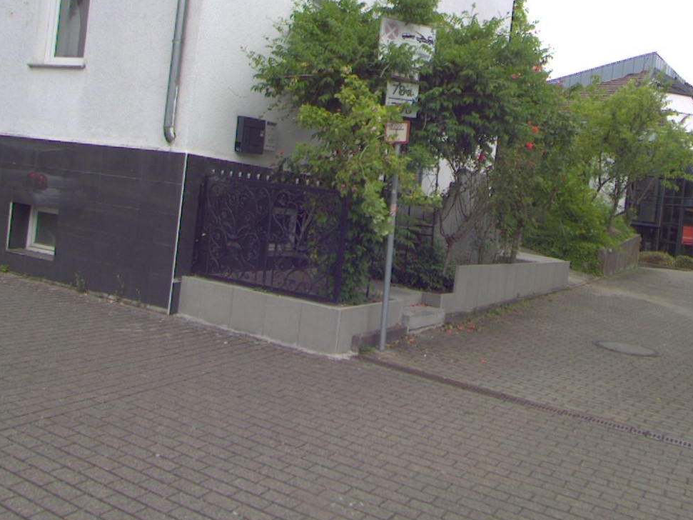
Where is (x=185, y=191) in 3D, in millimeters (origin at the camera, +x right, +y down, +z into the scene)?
(-1585, -650, 7009)

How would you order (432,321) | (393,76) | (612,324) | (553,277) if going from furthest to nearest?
1. (553,277)
2. (612,324)
3. (432,321)
4. (393,76)

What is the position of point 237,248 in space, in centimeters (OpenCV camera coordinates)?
(-106, -11, 695)

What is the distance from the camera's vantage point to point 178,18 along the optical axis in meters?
6.94

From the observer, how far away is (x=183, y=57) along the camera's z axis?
699 cm

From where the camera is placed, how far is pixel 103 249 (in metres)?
7.60

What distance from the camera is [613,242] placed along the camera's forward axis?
16.9m

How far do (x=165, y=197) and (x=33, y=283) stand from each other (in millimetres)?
2115

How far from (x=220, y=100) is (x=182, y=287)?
74.9 inches

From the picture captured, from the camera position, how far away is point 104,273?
7590 millimetres

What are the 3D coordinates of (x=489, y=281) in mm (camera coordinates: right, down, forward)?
(1975, 284, 9606)

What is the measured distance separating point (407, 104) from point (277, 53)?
2276 millimetres

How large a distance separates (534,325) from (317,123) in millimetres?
4497

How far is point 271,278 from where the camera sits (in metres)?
7.87

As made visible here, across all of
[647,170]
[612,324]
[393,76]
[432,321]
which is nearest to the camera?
[393,76]

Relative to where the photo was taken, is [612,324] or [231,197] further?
[612,324]

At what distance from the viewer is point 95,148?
7.64 m

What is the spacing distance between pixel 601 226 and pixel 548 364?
36.2 feet

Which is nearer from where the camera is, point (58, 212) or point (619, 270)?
point (58, 212)

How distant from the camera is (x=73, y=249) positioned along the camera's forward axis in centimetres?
780

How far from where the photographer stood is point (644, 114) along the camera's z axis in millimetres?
17580

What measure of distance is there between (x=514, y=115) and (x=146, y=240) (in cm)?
388

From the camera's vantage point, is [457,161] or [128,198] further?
[457,161]
